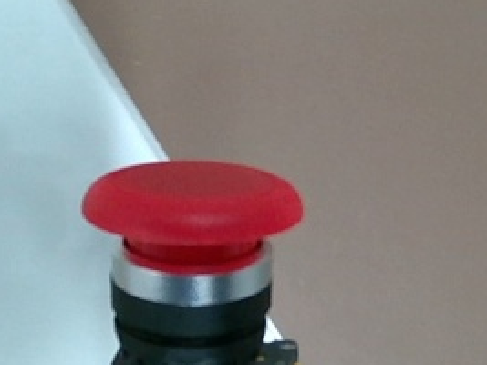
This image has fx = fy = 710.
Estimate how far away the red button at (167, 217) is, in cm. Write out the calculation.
Real span ≈ 3.9 cm
Edges: (86, 217), (301, 217)
Apparent span = 301 − 86 = 215 px
Distance = focal length × real span ÷ apparent span = 710 × 3.9 ÷ 215 = 12.9 cm
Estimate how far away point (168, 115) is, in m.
0.456
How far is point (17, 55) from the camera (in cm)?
30.9
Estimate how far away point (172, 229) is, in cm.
12.0
